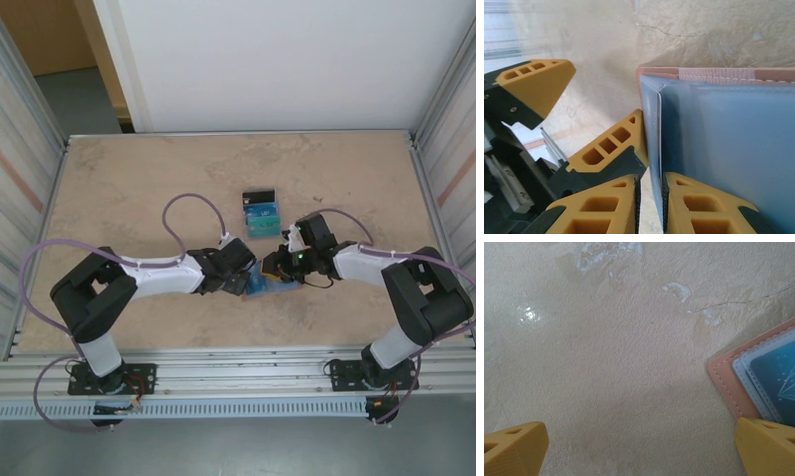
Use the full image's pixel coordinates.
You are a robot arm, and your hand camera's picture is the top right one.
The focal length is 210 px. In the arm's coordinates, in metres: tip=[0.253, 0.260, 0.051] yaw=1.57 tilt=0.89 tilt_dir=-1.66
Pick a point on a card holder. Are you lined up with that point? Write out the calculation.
Card holder: pixel (720, 74)
Going straight down, the gripper lands at: (708, 149)
Offset right in the image: about 0.007 m
Offset up in the image: about 0.045 m
Image right, in the arm's axes = (cos(yaw), sin(yaw)) = (cos(1.57), sin(1.57)) = (0.001, 1.000)
Image up, in the arm's axes = (-sin(yaw), cos(yaw)) = (-1.000, 0.001)
Move = offset right * image right + offset up * image up = 0.007 * (0.001, 1.000) + 0.045 * (-1.000, 0.001) = (-0.045, 0.007) m
Target = tip + move = (0.253, 0.260) + (-0.045, 0.007) = (0.208, 0.267) m
Distance to move = sqrt((-0.045)^2 + 0.007^2) = 0.046 m
Lined up (within 0.02 m)? 0.046 >= 0.02, so no
